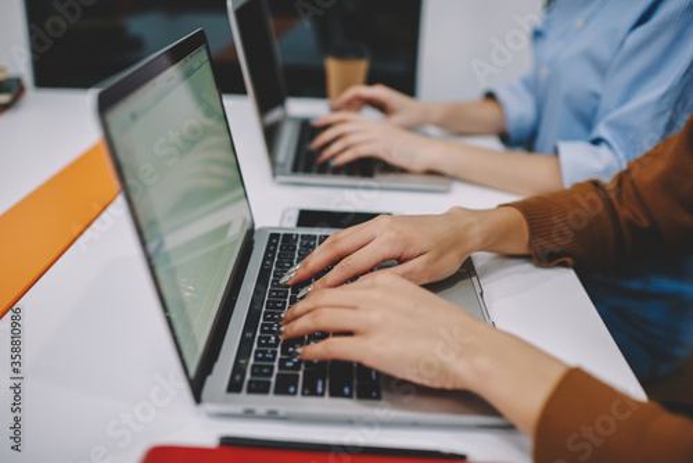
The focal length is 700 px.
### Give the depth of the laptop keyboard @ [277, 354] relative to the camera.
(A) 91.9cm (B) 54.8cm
B

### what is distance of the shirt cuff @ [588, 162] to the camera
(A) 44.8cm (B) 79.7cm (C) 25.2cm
B

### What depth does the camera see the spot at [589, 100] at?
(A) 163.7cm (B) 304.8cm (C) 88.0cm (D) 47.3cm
C

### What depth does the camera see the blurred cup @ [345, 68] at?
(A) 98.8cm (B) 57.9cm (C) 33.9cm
A

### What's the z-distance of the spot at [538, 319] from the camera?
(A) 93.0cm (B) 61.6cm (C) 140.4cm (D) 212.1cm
B

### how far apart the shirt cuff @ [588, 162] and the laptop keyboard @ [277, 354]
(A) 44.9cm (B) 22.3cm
A

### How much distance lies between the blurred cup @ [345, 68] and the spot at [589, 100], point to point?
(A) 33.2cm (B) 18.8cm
A

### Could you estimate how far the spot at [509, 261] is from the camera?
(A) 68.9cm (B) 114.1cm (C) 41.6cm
A

